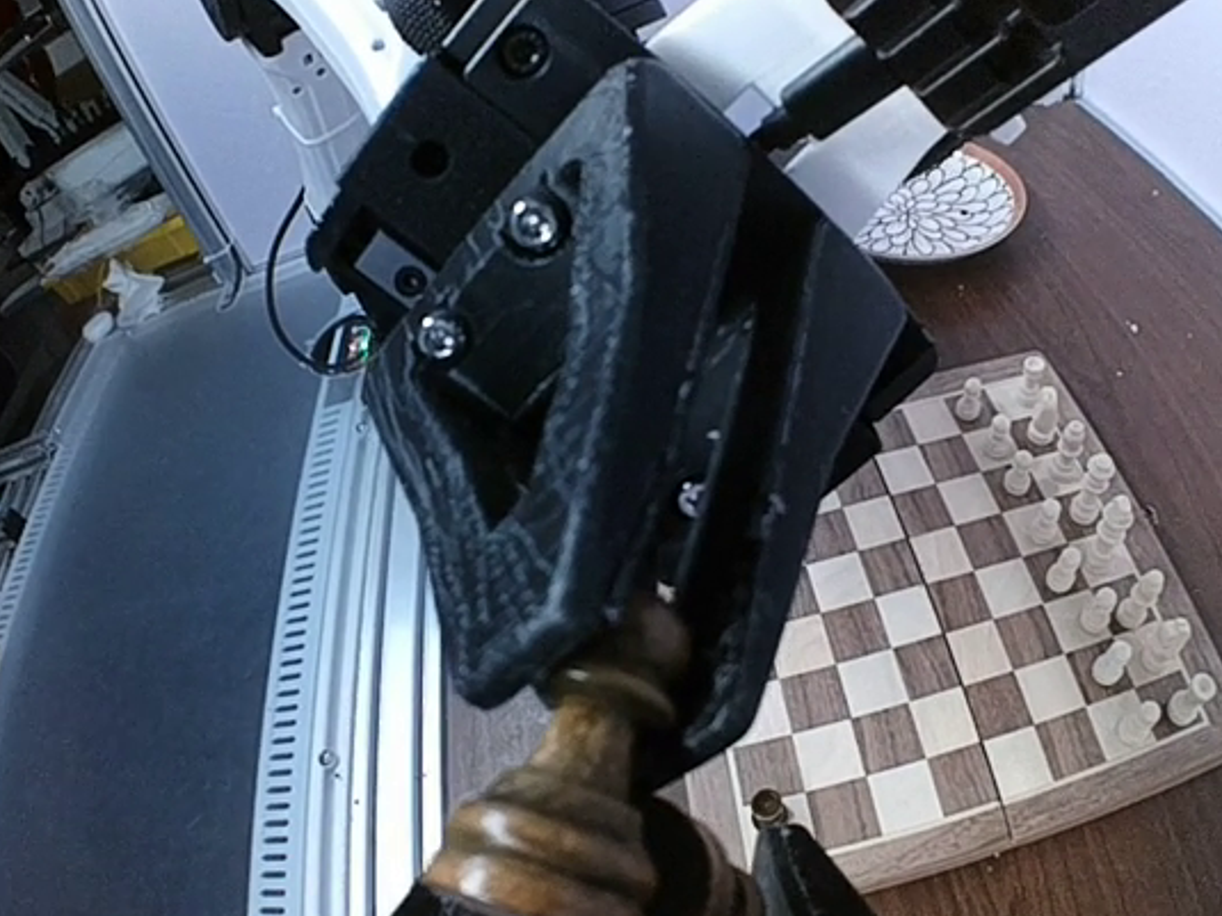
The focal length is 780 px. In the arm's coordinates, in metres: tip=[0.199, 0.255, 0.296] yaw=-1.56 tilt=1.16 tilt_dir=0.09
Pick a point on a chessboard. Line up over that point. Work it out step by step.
Chessboard: at (937, 729)
Going straight down, the gripper lands at: (629, 866)
Gap right in the image ≈ 0.101 m
Gap up in the image ≈ 0.104 m
Image right, in the arm's axes = (cos(yaw), sin(yaw)) = (cos(-1.56), sin(-1.56)) = (0.011, -1.000)
Image up, in the arm's axes = (-sin(yaw), cos(yaw)) = (1.000, 0.011)
Move = gap right × image right + gap up × image up = 0.101 × (0.011, -1.000) + 0.104 × (1.000, 0.011) = (0.105, -0.100) m
Goal = tip + move = (0.199, 0.255) + (0.105, -0.100) = (0.304, 0.155) m
Distance to move = √(0.105² + (-0.100)²) = 0.145 m
Lined up before the move (within 0.02 m)? 0.145 ≥ 0.02, so no
